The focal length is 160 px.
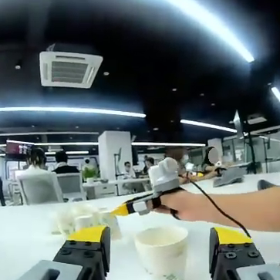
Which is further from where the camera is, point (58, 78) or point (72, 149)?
point (72, 149)

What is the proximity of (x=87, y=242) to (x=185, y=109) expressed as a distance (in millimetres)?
4398

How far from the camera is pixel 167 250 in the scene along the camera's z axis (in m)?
0.15

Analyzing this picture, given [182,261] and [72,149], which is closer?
[182,261]

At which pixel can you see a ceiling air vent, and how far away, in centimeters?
[69,67], 211.3 centimeters

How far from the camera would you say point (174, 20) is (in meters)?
1.67

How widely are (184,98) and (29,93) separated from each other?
3.58 metres

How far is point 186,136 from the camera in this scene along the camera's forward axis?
17.237 feet

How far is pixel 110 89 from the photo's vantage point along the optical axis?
3.23m

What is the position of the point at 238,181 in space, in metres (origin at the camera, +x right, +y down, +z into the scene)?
(0.817, 0.340, 1.151)

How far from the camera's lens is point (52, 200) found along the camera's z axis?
122.7cm

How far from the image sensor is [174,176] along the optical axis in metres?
0.41

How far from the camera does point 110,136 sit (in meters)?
5.18

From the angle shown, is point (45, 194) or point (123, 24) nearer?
point (45, 194)

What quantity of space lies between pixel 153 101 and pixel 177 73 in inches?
43.38

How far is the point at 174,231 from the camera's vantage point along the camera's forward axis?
7.98 inches

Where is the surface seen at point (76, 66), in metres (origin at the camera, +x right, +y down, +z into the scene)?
(-0.962, -1.097, 2.123)

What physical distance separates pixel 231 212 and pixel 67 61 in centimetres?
244.2
